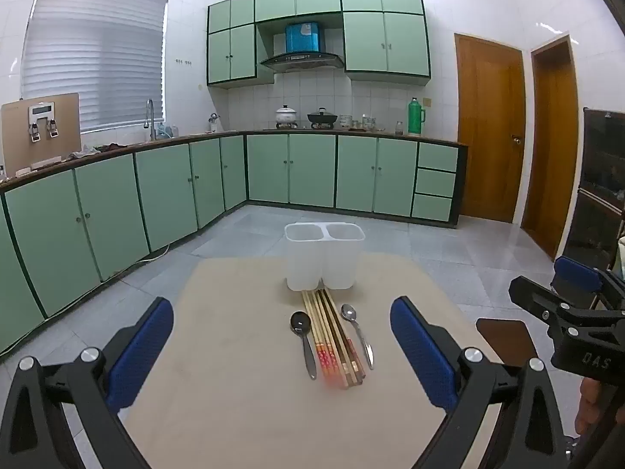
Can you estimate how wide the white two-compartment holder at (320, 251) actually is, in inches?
~5.5 in
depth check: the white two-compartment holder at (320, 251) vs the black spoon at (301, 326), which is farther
the white two-compartment holder
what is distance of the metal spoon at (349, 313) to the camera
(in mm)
~448 mm
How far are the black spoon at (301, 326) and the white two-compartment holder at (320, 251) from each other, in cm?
~14.3 cm
